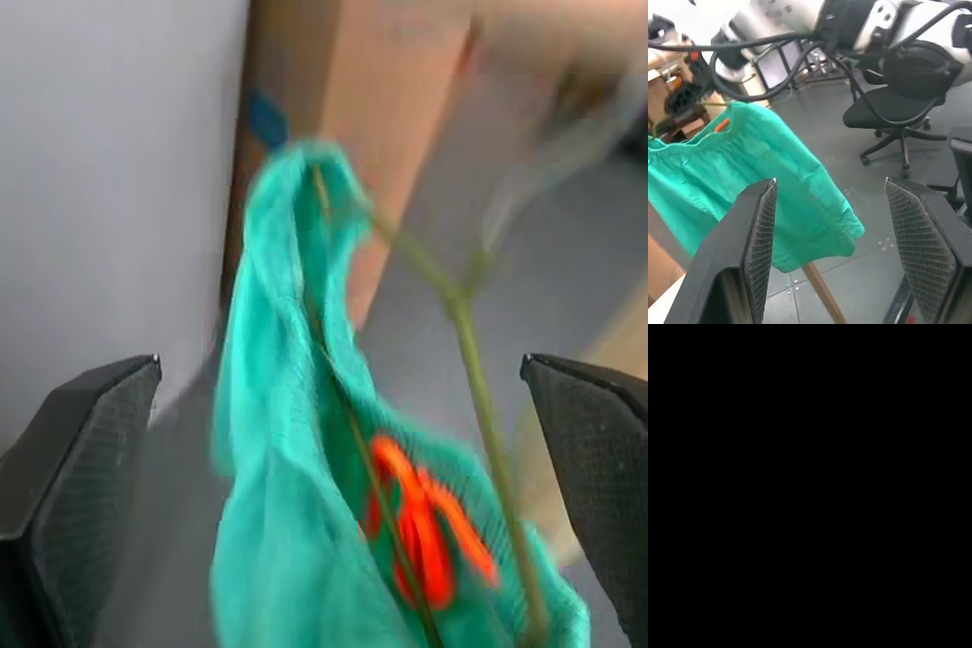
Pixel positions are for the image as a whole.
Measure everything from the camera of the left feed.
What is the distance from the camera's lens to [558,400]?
0.099 metres

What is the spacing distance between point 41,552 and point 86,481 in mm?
11

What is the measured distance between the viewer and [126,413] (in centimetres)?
8.8

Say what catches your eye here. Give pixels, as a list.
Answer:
- thin wire hanger [472,347]

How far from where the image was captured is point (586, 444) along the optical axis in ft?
0.295

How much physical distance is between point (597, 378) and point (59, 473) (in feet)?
0.258

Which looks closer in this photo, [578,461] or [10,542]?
[10,542]

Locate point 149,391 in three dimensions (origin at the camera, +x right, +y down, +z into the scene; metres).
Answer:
(-0.033, 0.013, 0.102)

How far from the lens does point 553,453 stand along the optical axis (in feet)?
0.333

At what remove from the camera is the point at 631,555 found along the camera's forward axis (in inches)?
3.10

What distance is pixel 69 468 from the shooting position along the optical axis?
0.215ft

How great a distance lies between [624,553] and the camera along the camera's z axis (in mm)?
81

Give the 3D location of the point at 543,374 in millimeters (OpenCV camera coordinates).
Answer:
(41, 9, 104)

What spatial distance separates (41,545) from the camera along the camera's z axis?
59mm

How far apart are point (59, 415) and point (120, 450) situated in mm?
13
